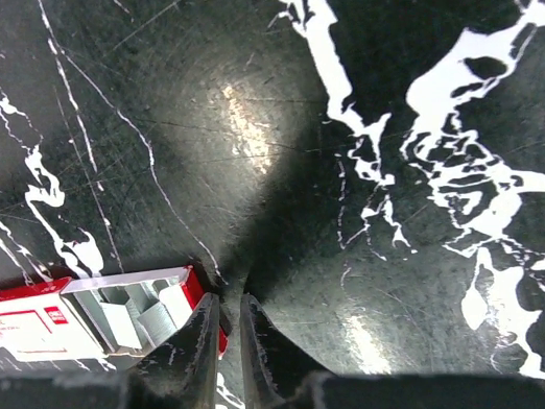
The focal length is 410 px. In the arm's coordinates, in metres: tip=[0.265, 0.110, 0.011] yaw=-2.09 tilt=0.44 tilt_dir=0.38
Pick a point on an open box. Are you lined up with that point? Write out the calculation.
Open box: at (86, 311)
Where the gripper would land: (234, 299)
Offset right in the image ≈ -0.063 m
Offset up in the image ≈ -0.017 m
Image right, in the arm's axes = (cos(yaw), sin(yaw)) = (cos(-2.09), sin(-2.09)) = (-0.496, -0.868)
Image up, in the arm's axes = (-sin(yaw), cos(yaw)) = (0.868, -0.496)
Move = offset right * image right + offset up * image up = -0.063 * (-0.496, -0.868) + (-0.017) * (0.868, -0.496) = (0.016, 0.063) m
Goal = tip + move = (0.265, 0.110) + (0.016, 0.063) = (0.281, 0.173) m
Distance to move = sqrt(0.016^2 + 0.063^2) = 0.065 m
Lined up (within 0.02 m)? 0.065 >= 0.02, so no
